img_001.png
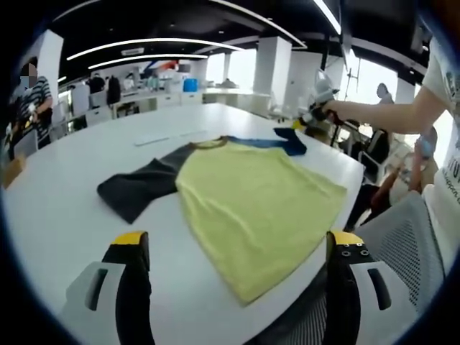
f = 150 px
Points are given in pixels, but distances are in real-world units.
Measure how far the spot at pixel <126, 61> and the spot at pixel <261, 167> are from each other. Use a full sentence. The vector from the spot at pixel <126, 61> to the spot at pixel <261, 167> has a length of 22.5ft.
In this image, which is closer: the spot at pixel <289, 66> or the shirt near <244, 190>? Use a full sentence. Looking at the spot at pixel <289, 66> and the shirt near <244, 190>, what sits nearer the lens is the shirt near <244, 190>.
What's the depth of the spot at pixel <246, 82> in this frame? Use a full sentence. Relative to the camera, the spot at pixel <246, 82> sits at a depth of 16.1ft.
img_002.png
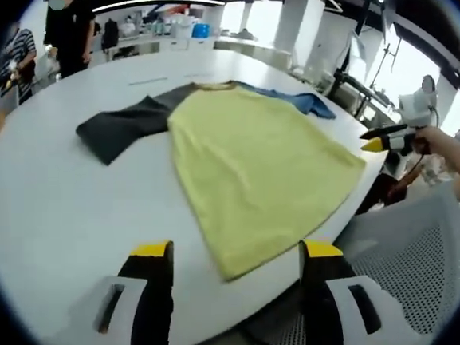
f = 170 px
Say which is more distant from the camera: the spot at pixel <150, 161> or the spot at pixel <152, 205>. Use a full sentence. Of the two, the spot at pixel <150, 161> and the spot at pixel <152, 205>, the farther is the spot at pixel <150, 161>.
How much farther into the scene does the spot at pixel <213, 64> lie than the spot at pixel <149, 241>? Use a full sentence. Along the depth axis, the spot at pixel <213, 64> lies beyond the spot at pixel <149, 241> by 1.6ft.
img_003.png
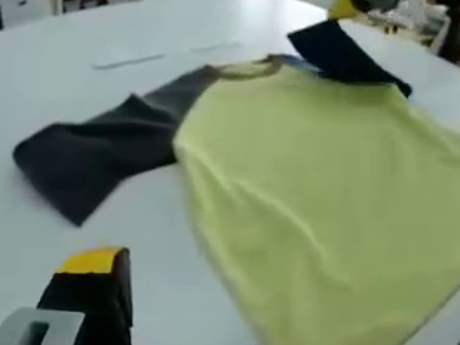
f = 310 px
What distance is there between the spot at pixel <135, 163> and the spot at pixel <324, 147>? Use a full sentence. The spot at pixel <135, 163> and the spot at pixel <324, 147> sit about 0.6ft from each other.
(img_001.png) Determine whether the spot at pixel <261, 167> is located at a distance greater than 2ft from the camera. No.
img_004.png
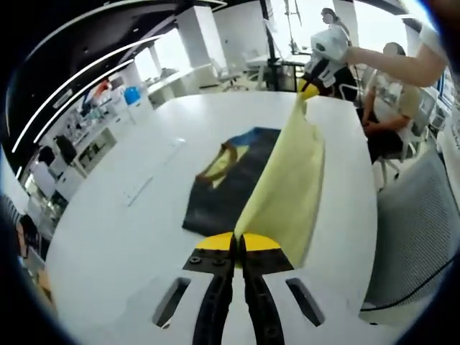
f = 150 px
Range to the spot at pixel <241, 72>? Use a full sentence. Relative to the camera, the spot at pixel <241, 72> sits at a depth of 9.6ft.
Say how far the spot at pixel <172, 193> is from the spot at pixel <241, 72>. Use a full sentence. The actual distance between the spot at pixel <172, 193> and the spot at pixel <241, 72> is close to 11.3ft.
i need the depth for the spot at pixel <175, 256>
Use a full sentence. In camera coordinates, the spot at pixel <175, 256> has a depth of 0.8ft.
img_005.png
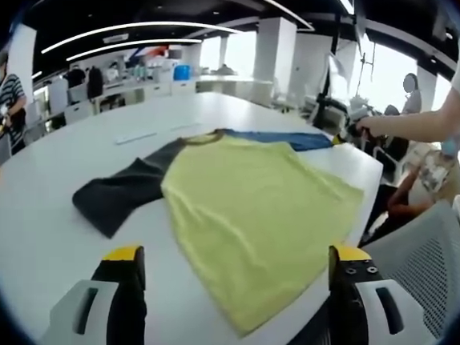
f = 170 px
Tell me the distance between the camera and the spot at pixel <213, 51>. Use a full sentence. Along the camera's viewing axis, the spot at pixel <213, 51> is 16.7ft out.
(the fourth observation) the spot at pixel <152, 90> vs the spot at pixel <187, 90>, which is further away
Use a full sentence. Given the spot at pixel <152, 90> and the spot at pixel <187, 90>, the farther one from the lens is the spot at pixel <187, 90>.
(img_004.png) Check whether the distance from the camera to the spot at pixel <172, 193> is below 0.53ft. No.
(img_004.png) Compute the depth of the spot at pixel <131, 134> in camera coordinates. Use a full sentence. The spot at pixel <131, 134> sits 2.4ft from the camera.
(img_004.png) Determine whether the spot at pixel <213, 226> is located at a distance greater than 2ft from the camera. No.
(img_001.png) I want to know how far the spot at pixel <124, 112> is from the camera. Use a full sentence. The distance from the camera to the spot at pixel <124, 112> is 11.3ft.
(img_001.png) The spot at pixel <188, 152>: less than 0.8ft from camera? No.
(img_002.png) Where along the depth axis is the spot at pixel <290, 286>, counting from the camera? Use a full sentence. From where the picture was taken, the spot at pixel <290, 286> is about 0.4ft away.
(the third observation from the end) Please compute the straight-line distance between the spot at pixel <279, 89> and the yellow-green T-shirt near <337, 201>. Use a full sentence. Measured point to point, the spot at pixel <279, 89> and the yellow-green T-shirt near <337, 201> are 0.7ft apart.
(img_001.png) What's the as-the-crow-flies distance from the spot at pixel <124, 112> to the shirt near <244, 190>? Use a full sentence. The estimated distance from the shirt near <244, 190> to the spot at pixel <124, 112> is 16.2ft.
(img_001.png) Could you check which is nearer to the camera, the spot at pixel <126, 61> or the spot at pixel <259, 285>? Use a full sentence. For the spot at pixel <126, 61> versus the spot at pixel <259, 285>, closer to the camera is the spot at pixel <259, 285>.
